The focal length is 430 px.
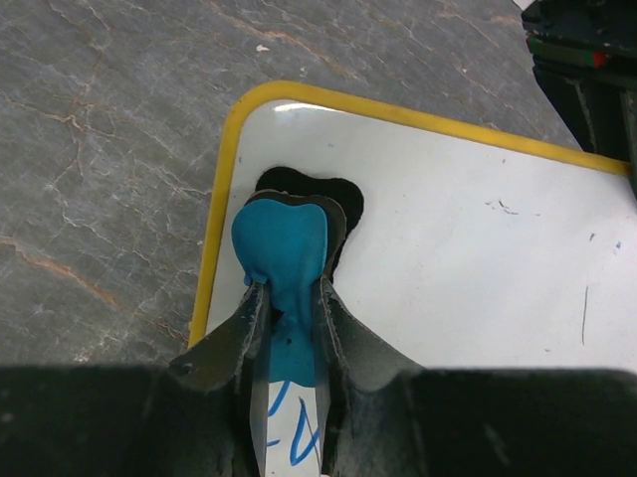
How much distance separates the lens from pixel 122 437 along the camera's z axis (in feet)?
0.100

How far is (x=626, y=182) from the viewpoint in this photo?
188 millimetres

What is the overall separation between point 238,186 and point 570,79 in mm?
127

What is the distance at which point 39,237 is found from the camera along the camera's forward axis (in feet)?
0.824

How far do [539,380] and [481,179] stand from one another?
15.0 cm

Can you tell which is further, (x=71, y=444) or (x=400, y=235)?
(x=400, y=235)

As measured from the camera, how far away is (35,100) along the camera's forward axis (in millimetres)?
281

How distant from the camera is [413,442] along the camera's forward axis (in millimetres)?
36

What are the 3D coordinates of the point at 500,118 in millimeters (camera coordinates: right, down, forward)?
(175, -116, 425)

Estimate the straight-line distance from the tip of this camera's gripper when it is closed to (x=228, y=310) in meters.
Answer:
0.039

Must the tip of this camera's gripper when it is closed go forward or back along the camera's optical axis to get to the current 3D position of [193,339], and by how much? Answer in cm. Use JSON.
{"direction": "forward", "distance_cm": 2.5}

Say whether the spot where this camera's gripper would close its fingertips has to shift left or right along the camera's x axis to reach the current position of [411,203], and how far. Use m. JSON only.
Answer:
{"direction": "right", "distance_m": 0.045}

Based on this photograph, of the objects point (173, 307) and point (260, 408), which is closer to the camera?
point (260, 408)

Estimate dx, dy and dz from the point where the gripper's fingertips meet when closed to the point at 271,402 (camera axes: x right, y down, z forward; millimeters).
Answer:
(-12, 56, 41)

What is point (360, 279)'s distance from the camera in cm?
17.7

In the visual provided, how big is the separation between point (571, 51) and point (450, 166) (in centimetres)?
5.4

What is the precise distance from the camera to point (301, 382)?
0.147m

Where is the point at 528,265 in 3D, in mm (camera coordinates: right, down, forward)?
(92, 12, 193)

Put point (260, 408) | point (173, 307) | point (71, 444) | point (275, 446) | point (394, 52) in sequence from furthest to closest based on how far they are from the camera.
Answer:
point (394, 52)
point (173, 307)
point (275, 446)
point (260, 408)
point (71, 444)

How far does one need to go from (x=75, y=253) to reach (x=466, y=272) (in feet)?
0.729

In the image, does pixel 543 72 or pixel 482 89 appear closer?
pixel 543 72

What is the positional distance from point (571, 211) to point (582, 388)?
17.8 cm

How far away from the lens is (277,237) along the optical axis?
5.38 inches

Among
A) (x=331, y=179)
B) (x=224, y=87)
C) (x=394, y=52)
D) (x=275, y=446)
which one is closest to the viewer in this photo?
(x=331, y=179)

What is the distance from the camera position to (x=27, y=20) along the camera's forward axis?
301 millimetres

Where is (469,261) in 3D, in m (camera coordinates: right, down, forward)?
(0.064, 0.010, 0.185)

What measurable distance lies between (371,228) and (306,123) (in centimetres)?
4.8
